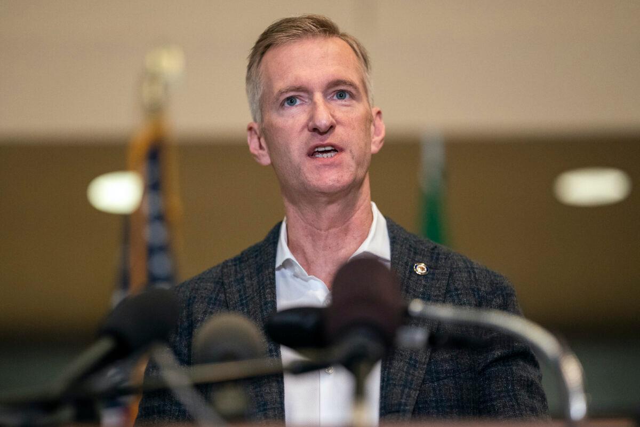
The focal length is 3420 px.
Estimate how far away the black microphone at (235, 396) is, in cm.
364.5
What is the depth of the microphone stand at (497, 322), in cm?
345.5
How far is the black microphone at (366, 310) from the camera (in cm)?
317.0
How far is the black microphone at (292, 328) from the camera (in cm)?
357.7
